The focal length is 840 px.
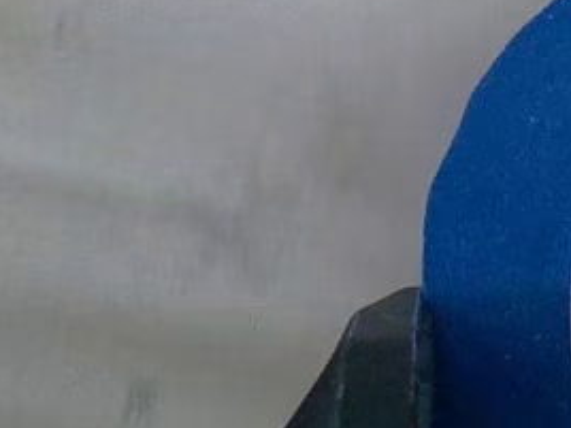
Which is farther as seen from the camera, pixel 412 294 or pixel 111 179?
pixel 111 179

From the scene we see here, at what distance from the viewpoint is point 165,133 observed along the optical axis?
0.391 feet

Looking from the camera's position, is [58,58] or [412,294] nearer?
[412,294]

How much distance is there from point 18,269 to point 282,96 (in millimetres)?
43

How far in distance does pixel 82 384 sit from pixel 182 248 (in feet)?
0.074

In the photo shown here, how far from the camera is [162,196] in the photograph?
118 mm

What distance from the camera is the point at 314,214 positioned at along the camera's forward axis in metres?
0.113

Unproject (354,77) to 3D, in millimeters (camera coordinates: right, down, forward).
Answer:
(10, -18, 115)

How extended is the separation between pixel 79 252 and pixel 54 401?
2.0cm

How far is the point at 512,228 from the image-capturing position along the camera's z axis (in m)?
0.093

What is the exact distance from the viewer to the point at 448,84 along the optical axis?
11.2 cm

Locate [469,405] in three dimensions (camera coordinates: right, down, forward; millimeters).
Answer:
(21, 21, 91)

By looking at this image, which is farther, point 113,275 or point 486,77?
point 113,275

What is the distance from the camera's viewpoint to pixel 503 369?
0.091 meters

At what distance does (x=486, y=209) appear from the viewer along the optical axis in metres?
0.094

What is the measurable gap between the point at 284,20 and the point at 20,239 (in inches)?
1.83

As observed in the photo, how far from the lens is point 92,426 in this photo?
0.380 ft

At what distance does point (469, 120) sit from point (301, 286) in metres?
0.032

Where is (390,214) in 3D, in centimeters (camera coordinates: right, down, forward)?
(1.4, 0.0, 11.1)

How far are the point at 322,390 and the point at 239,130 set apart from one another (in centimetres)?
5.0

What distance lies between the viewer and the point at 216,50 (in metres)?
0.119
